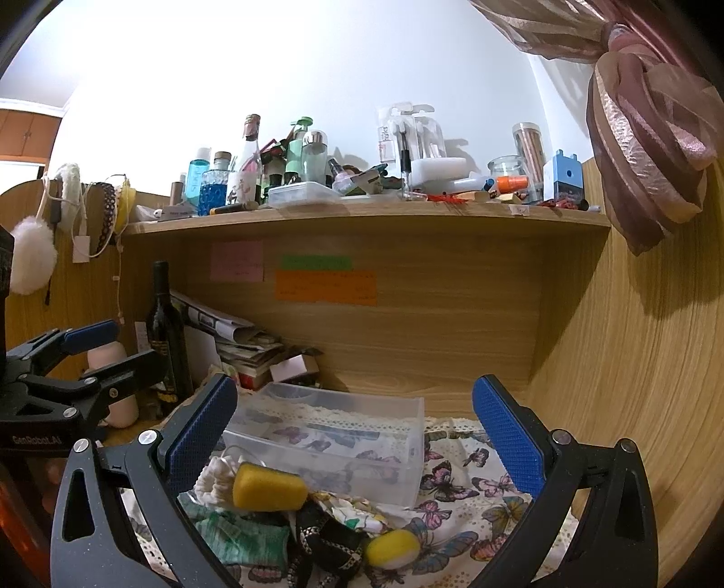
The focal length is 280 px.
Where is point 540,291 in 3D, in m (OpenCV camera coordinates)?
(0.345, -0.016, 0.440)

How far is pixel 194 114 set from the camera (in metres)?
0.574

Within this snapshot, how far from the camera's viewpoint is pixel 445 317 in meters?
0.491

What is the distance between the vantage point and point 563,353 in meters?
0.338

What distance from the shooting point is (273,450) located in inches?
11.17

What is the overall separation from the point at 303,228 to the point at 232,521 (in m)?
0.386

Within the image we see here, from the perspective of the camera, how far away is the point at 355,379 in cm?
54.5

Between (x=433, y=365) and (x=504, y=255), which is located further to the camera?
(x=433, y=365)

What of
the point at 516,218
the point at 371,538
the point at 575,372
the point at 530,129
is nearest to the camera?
the point at 371,538

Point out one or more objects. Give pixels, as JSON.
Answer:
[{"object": "small yellow ball", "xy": [392, 547]}]

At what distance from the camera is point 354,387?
54.8 cm

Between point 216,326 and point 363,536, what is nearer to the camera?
point 363,536

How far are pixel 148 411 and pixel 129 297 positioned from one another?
22.8cm

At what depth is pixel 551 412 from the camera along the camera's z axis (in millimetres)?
342

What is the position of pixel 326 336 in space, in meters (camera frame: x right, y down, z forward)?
(-0.058, 0.071, 0.547)

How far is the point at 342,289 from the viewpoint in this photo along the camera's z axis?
0.527 m

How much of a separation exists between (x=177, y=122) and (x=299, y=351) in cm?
77.2

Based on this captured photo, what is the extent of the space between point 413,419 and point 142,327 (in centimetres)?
53.8
